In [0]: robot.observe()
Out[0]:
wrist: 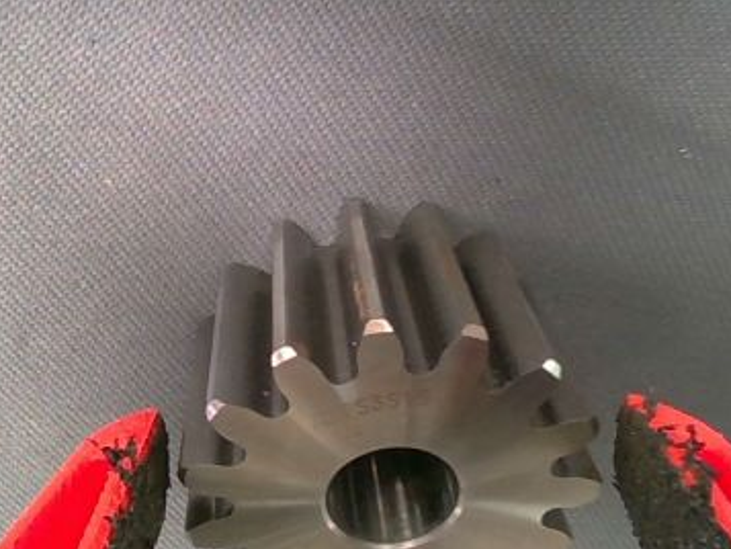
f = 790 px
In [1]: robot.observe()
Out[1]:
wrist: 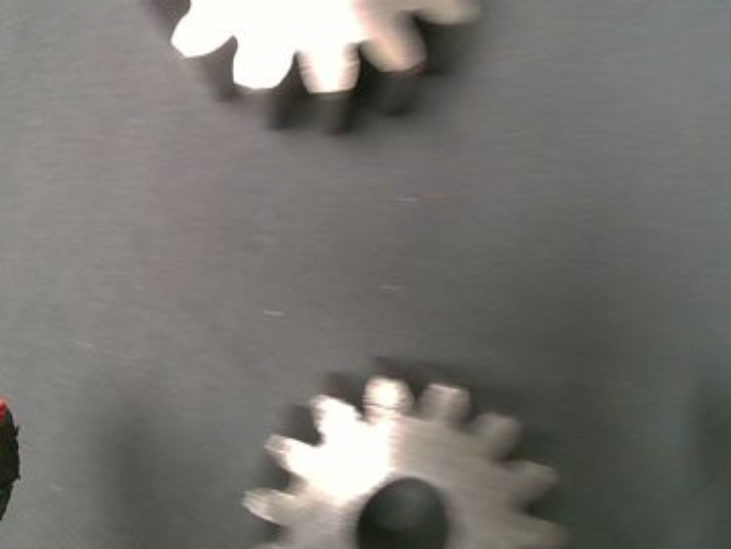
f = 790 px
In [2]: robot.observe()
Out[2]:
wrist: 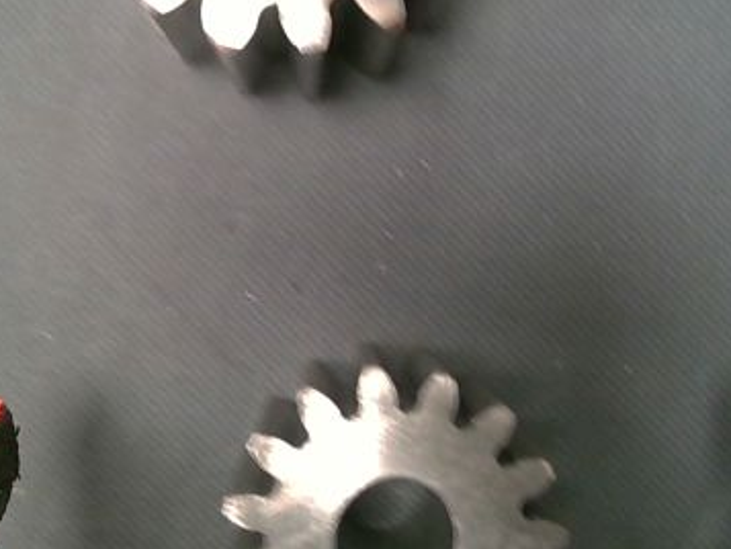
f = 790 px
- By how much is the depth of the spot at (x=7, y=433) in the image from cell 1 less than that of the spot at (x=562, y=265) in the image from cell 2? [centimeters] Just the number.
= 2.3
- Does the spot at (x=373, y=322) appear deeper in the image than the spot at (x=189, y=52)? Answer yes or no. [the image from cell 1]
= Yes
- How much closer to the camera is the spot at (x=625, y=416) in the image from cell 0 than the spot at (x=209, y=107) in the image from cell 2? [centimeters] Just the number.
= 2.1
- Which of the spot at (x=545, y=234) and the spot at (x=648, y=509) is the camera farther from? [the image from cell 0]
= spot at (x=545, y=234)
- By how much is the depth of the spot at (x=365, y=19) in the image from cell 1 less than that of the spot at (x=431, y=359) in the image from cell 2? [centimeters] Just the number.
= 2.1
